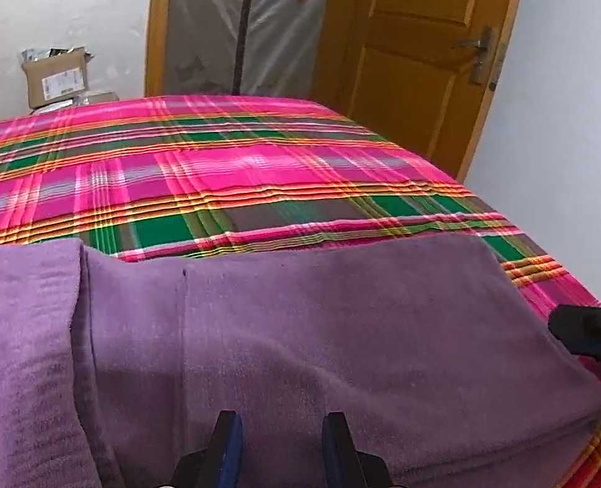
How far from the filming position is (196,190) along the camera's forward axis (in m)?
0.299

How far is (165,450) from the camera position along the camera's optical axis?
108 millimetres

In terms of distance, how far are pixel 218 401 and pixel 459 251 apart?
0.172m

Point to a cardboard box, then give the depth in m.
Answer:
[55,76], 0.941 m

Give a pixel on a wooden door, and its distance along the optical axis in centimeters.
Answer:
[426,20], 109.4 centimeters

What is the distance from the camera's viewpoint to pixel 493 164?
105.9 cm

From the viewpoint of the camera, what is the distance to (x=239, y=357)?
5.47 inches

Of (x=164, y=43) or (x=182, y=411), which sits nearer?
(x=182, y=411)

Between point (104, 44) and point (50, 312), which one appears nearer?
point (50, 312)

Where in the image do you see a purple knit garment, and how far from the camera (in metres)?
(289,344), 0.150 metres

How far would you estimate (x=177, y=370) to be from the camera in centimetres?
13.2

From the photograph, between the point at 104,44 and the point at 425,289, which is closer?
the point at 425,289

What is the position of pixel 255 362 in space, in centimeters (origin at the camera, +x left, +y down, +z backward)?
(1.7, 4.4, -13.8)

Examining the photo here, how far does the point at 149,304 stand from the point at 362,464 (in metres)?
0.112

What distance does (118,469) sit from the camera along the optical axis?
0.316 ft

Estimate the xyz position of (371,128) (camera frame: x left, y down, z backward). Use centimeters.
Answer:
(-27.6, -46.2, -145.4)

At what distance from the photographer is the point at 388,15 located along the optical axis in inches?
49.49

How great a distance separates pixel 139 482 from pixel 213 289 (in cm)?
9.0

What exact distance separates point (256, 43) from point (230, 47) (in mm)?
128

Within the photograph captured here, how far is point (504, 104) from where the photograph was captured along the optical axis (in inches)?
38.98
